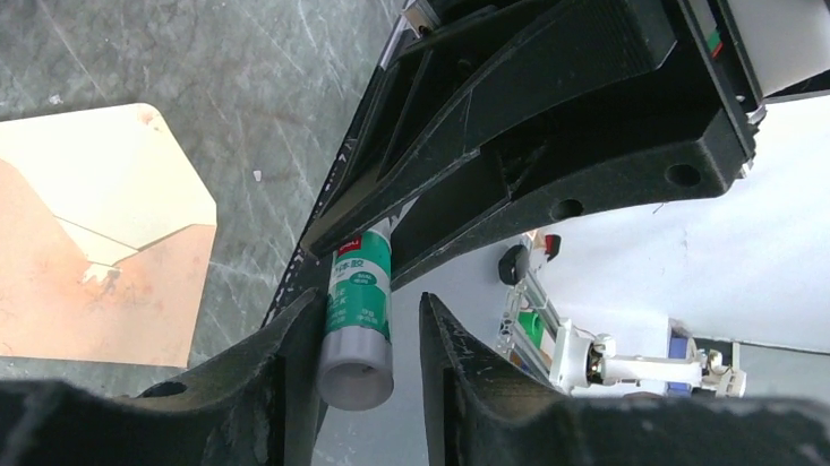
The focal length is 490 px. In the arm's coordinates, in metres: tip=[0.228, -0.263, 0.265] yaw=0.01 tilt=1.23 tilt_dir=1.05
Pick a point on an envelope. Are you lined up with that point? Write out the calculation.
Envelope: pixel (66, 279)
Where the gripper would land if it went straight down: (46, 283)
Error right in the picture ≈ 0.011 m
Error up in the picture ≈ 0.002 m
Picture right, in the arm's axes = (cos(yaw), sin(yaw)) = (cos(0.01), sin(0.01)) = (1.000, 0.010)
Picture up, in the arm's axes = (-sin(yaw), cos(yaw)) = (-0.010, 1.000)
Move = error right × picture right + error up × picture up = 0.011 × (1.000, 0.010) + 0.002 × (-0.010, 1.000) = (0.011, 0.002) m
Target = tip + move = (0.228, -0.263) + (0.011, 0.002) = (0.239, -0.261) m
Length of the move = √(0.011² + 0.002²) = 0.011 m
Lined up (within 0.02 m)? 0.011 < 0.02, so yes
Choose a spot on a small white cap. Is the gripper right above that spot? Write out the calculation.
Small white cap: pixel (357, 383)
Where the gripper would land if it went straight down: (46, 283)
Error right in the picture ≈ -0.023 m (measured in the arm's xy plane; from this camera angle, the point appears right of the landing spot)
Error up in the picture ≈ -0.020 m
Picture right, in the arm's axes = (cos(yaw), sin(yaw)) = (cos(0.01), sin(0.01)) = (1.000, 0.010)
Picture up, in the arm's axes = (-sin(yaw), cos(yaw)) = (-0.010, 1.000)
Move = error right × picture right + error up × picture up = -0.023 × (1.000, 0.010) + (-0.020) × (-0.010, 1.000) = (-0.023, -0.020) m
Target = tip + move = (0.228, -0.263) + (-0.023, -0.020) = (0.205, -0.283) m
Length of the move = √((-0.023)² + (-0.020)²) = 0.030 m
Lined up (within 0.02 m)? 0.030 ≥ 0.02, so no
